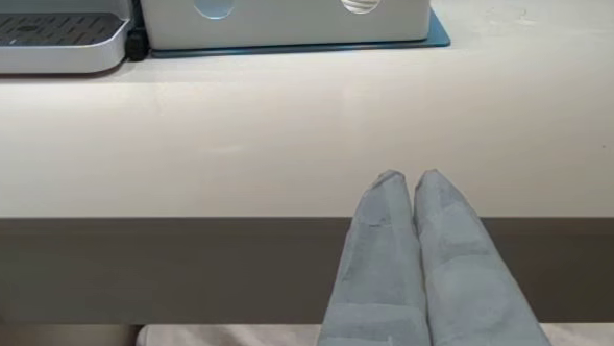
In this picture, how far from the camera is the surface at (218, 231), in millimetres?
448 mm
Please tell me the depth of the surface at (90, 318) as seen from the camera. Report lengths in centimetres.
50.2 cm
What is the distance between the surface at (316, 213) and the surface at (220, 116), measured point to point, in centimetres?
16.5 cm
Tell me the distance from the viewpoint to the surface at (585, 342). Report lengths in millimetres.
730 mm
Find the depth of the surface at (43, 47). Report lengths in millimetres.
638 mm
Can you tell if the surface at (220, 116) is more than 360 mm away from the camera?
yep
